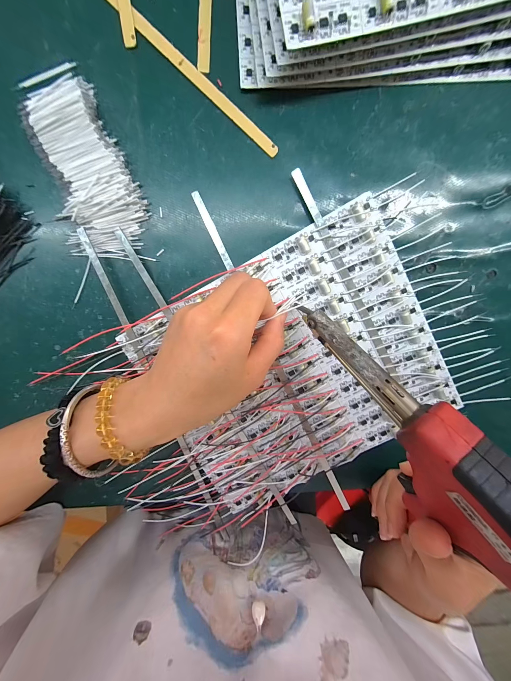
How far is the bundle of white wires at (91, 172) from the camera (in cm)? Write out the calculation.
Endpoints: (38, 74), (124, 257)
True span ≈ 15.1 cm
Apparent span = √((124 - 38)² + (257 - 74)²) = 202 px
Focal length ≈ 240 px
Depth = focal length · true span / apparent span = 240 · 15.1 / 202 = 17.9 cm
